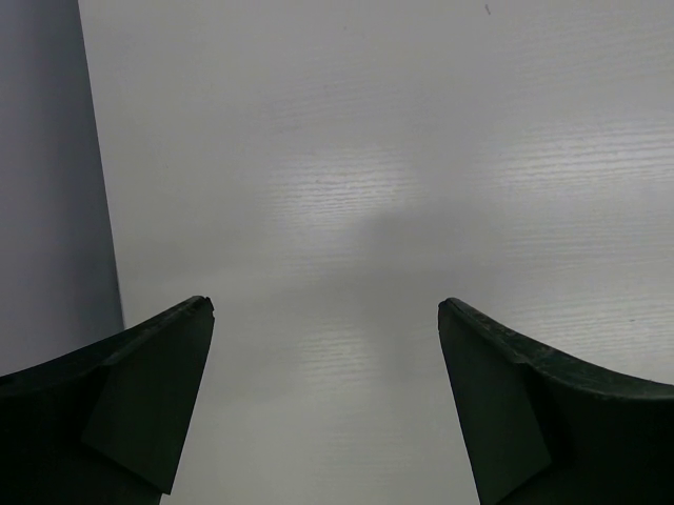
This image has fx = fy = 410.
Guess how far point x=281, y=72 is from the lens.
about 28.4 centimeters
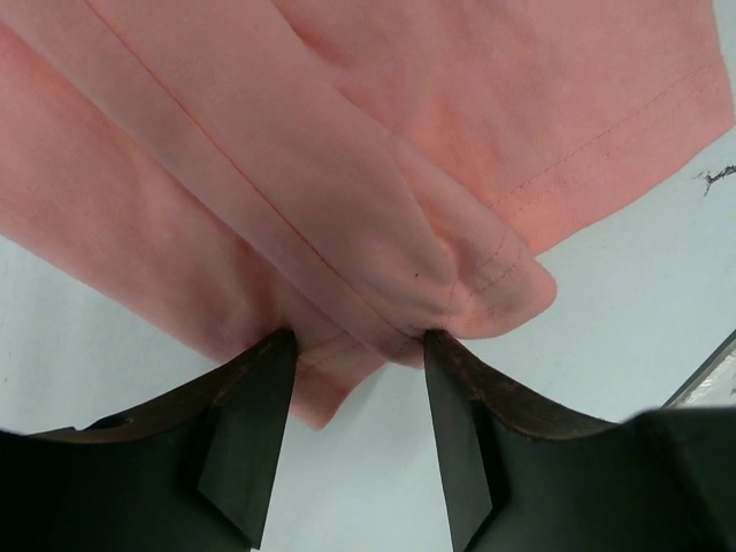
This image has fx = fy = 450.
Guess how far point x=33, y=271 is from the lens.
about 12.2 centimeters
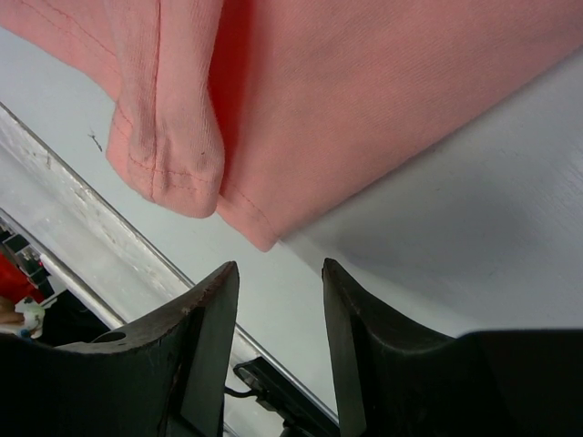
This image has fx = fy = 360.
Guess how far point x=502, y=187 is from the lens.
about 9.6 centimeters
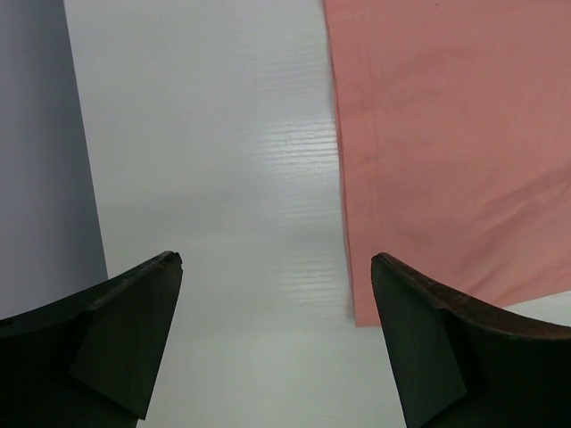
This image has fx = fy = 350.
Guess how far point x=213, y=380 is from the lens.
about 30.9 centimeters
